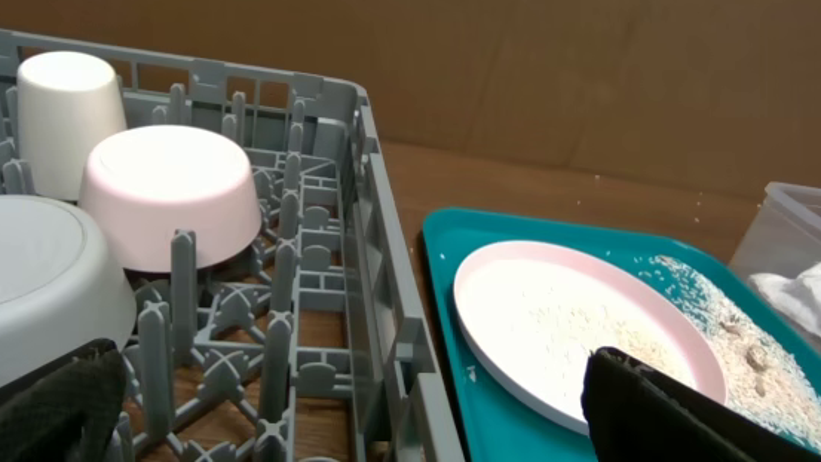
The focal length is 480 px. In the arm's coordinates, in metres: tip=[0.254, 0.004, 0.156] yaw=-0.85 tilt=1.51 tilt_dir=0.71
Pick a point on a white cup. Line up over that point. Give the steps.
White cup: at (69, 92)
Going straight down, the gripper lands: below the image
Error right in the image ≈ -0.174 m
Error up in the image ≈ 0.226 m
Image right, in the arm's axes = (cos(yaw), sin(yaw)) = (cos(-0.85), sin(-0.85)) = (0.660, -0.751)
Image up, in the arm's axes = (-sin(yaw), cos(yaw)) = (0.751, 0.660)
Move = error right × image right + error up × image up = -0.174 × (0.660, -0.751) + 0.226 × (0.751, 0.660) = (0.055, 0.280) m
New position = tip + move = (0.254, 0.004) + (0.055, 0.280) = (0.309, 0.284) m
Length of the move = √(0.055² + 0.280²) = 0.285 m
Lined up before moving (within 0.02 m)? 0.285 ≥ 0.02, so no
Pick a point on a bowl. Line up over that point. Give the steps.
Bowl: at (168, 173)
Going straight down, the gripper lands: below the image
Error right in the image ≈ -0.100 m
Error up in the image ≈ 0.192 m
Image right, in the arm's axes = (cos(yaw), sin(yaw)) = (cos(-0.85), sin(-0.85)) = (0.660, -0.751)
Image up, in the arm's axes = (-sin(yaw), cos(yaw)) = (0.751, 0.660)
Move = error right × image right + error up × image up = -0.100 × (0.660, -0.751) + 0.192 × (0.751, 0.660) = (0.078, 0.202) m
New position = tip + move = (0.254, 0.004) + (0.078, 0.202) = (0.332, 0.206) m
Length of the move = √(0.078² + 0.202²) = 0.217 m
Lined up before moving (within 0.02 m)? 0.217 ≥ 0.02, so no
